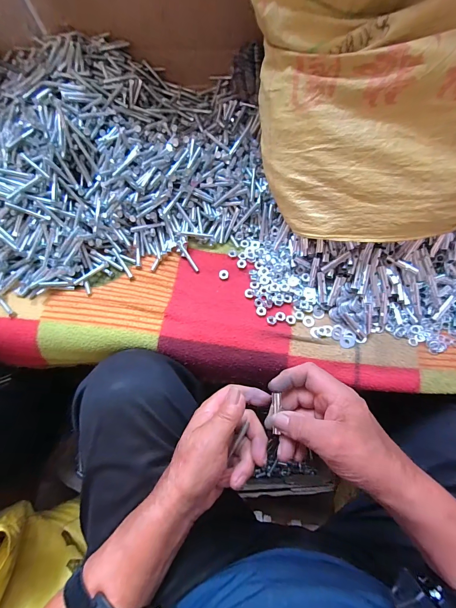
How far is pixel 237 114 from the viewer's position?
493mm

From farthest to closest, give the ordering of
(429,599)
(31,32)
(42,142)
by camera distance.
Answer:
1. (31,32)
2. (42,142)
3. (429,599)

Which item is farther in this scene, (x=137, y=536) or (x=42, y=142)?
(x=42, y=142)

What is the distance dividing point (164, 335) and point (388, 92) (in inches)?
15.30

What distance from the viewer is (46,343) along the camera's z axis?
16.87 inches

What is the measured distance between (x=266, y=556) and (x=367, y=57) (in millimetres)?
540

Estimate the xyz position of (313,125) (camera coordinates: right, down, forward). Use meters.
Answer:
(0.100, -0.208, 0.350)

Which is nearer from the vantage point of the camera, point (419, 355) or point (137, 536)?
point (137, 536)

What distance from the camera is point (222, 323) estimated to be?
1.381ft

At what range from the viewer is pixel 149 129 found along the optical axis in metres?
0.483

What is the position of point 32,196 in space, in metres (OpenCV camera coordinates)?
(-0.282, -0.154, 0.431)

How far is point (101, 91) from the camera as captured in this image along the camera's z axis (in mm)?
460

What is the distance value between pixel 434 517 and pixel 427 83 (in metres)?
0.417

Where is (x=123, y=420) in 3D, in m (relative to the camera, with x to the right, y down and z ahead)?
(-0.111, 0.124, 0.318)

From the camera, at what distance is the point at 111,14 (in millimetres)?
460

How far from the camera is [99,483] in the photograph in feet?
1.051

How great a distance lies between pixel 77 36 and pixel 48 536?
827mm

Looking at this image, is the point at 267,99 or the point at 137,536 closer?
the point at 137,536

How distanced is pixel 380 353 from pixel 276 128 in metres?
0.331

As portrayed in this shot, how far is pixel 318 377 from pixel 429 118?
1.029ft

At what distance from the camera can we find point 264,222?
473 mm

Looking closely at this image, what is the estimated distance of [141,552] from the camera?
0.887 ft

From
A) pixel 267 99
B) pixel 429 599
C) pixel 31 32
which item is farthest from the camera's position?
pixel 31 32
